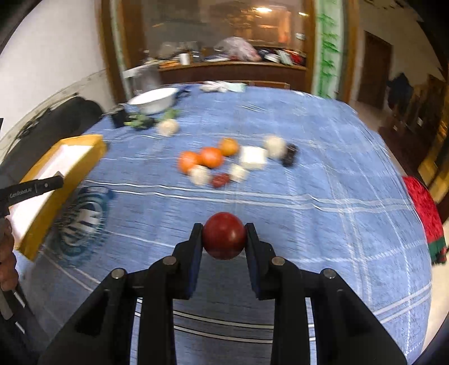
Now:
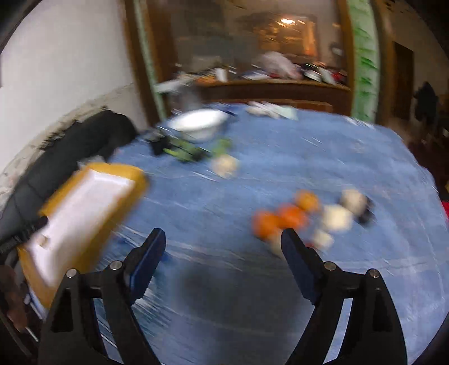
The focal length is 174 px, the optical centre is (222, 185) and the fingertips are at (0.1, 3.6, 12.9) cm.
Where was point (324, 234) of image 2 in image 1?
[242, 170]
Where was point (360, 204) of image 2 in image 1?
[281, 149]
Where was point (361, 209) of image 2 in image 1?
[282, 152]
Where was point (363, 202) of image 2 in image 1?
[284, 146]
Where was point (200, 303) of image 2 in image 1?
[132, 223]
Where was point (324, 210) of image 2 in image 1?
[242, 151]
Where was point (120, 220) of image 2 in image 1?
[84, 177]
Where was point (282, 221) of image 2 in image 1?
[200, 159]
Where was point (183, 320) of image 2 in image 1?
[117, 238]
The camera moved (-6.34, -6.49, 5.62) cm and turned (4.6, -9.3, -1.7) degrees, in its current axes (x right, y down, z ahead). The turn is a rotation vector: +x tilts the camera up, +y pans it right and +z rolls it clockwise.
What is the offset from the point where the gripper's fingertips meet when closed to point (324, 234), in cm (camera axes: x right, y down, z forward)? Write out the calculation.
In image 1: (242, 170)
Lens distortion: too large to triangulate
Depth ≈ 17.6 cm
Right of the camera ≈ 12.3 cm
Down from the camera ≈ 5.9 cm
Offset = (right, down, depth) - fingertips = (12.3, 5.9, 17.6) - (0.1, 3.6, 12.9) = (12.2, 2.3, 4.7) cm
Between the fingers? no
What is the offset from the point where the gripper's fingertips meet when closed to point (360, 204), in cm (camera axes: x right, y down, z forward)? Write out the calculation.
In image 1: (281, 149)
Lens distortion: too large to triangulate
Depth ≈ 18.9 cm
Right of the camera ≈ 19.9 cm
Down from the camera ≈ 2.8 cm
Offset = (right, down, depth) - fingertips = (19.9, 2.8, 18.9) - (0.1, 3.6, 12.9) = (19.8, -0.8, 6.0) cm
Between the fingers? no
